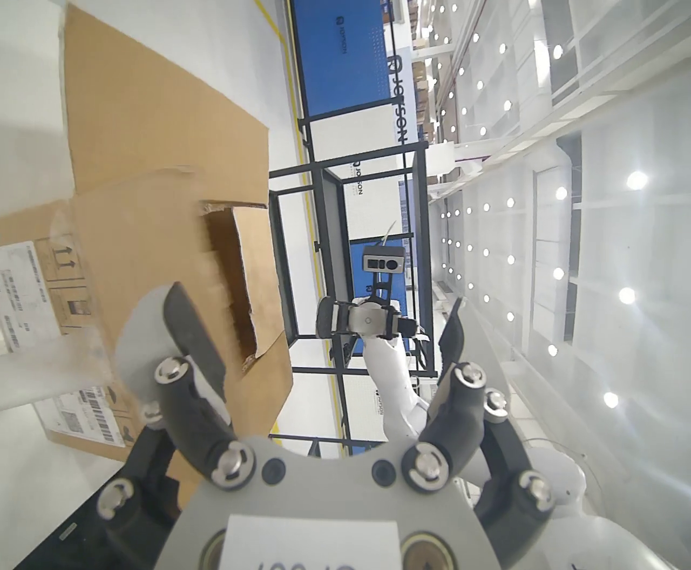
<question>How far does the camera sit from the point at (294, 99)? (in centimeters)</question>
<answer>Depth: 281.1 cm.</answer>
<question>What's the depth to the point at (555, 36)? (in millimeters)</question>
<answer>Maybe 2998 mm.</answer>
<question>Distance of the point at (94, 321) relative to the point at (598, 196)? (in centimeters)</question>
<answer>Close to 522.9 cm.</answer>
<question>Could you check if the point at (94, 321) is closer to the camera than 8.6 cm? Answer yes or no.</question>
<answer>no</answer>
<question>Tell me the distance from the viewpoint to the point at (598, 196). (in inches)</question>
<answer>Close to 131.6 in.</answer>
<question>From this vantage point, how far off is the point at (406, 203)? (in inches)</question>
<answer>Close to 116.5 in.</answer>
